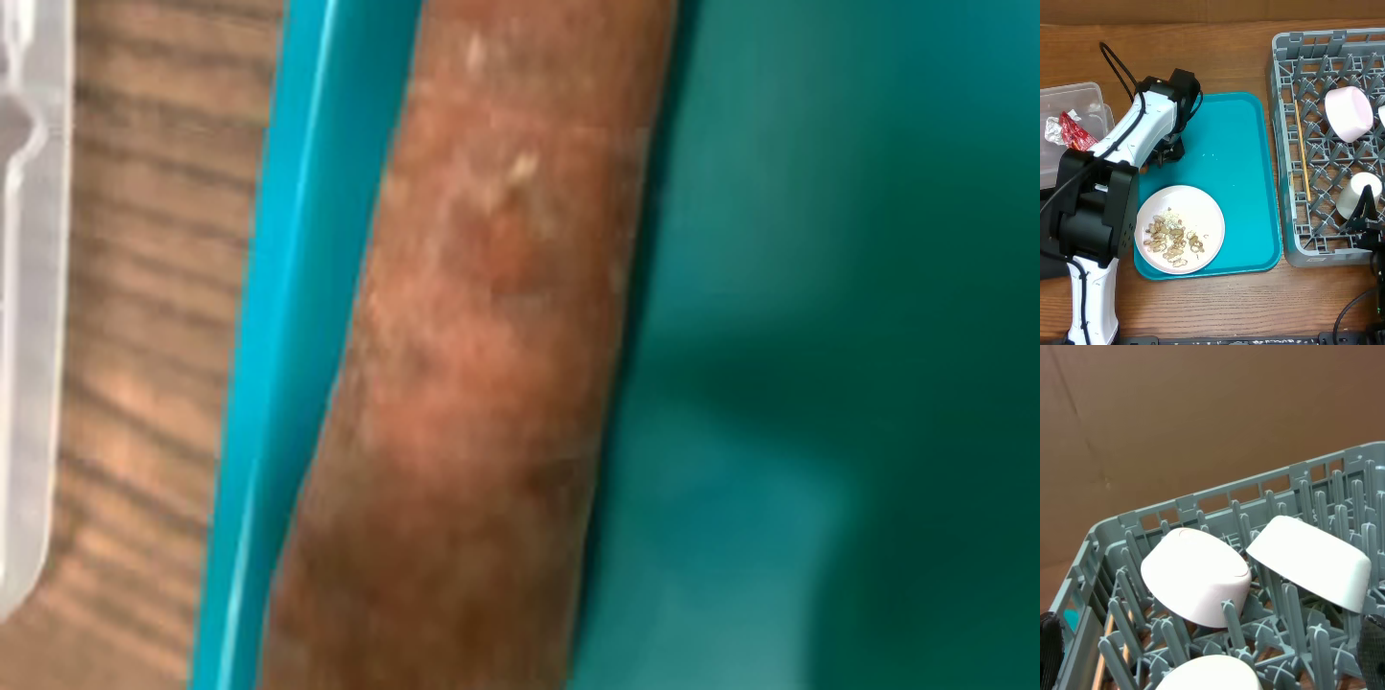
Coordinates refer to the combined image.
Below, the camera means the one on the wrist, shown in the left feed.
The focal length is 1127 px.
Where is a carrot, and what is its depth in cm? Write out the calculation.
Position in the image: (474, 384)
Edges: (349, 347), (614, 391)
Apparent span = √((614 − 349)² + (391 − 347)²) = 269 px
True span ≈ 2.2 cm
Distance from the camera = focal length × true span ÷ apparent span = 1127 × 2.2 ÷ 269 = 9.2 cm
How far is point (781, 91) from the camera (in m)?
0.093
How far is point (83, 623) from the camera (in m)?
0.141
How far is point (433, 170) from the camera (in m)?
0.085
